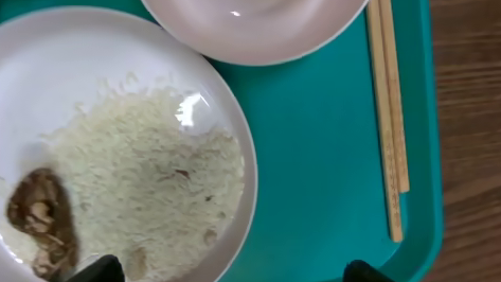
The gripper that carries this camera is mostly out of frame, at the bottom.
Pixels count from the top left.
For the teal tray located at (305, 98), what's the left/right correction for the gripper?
4.3 cm to the right
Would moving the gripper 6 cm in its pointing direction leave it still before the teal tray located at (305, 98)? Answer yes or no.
yes
